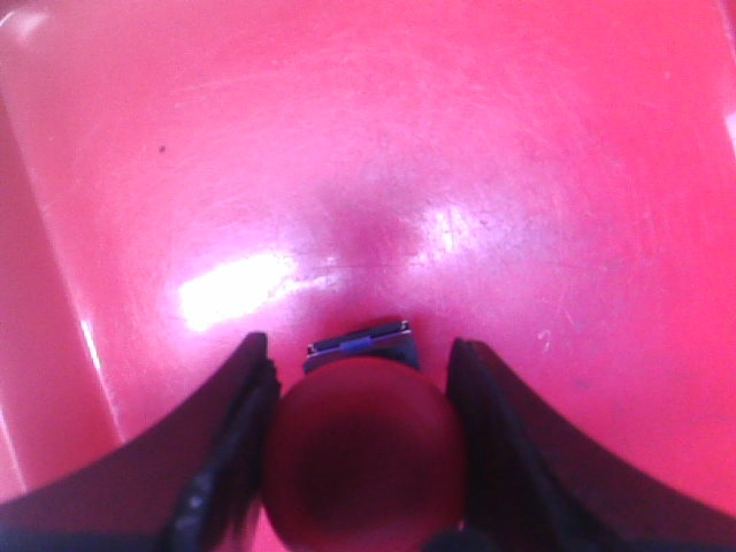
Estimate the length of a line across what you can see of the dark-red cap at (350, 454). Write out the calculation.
Physical size ≈ 3.6 cm
Edge pixels: (266, 454), (465, 454)
Apparent size = 465 − 266 = 199 px
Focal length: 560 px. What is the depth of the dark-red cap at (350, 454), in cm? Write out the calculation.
Depth = focal length × physical size / apparent size = 560 × 3.6 / 199 = 10.1 cm
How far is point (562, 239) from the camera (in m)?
0.174
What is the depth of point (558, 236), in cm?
17.4
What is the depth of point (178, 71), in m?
0.176
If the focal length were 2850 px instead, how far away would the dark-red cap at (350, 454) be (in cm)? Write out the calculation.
Depth = focal length × physical size / apparent size = 2850 × 3.6 / 199 = 51.6 cm
